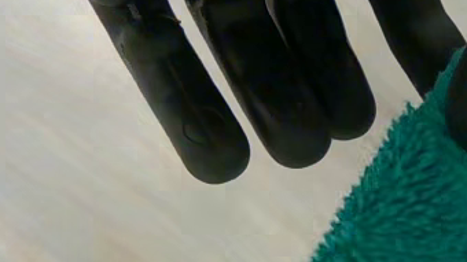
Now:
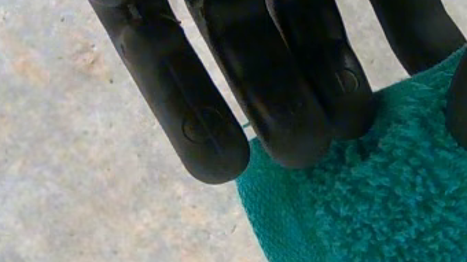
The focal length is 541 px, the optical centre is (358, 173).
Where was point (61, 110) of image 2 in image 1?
out of view
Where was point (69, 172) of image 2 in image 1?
out of view
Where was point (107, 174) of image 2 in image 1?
out of view
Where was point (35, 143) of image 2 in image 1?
out of view
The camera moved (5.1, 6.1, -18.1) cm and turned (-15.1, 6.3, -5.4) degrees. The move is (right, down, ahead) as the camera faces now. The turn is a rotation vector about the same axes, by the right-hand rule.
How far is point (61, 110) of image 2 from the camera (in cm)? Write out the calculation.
Same point in image 1: out of view, so can't triangulate
Depth: about 60.6 cm
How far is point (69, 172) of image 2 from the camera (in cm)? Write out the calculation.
Same point in image 1: out of view, so can't triangulate
Depth: about 60.8 cm
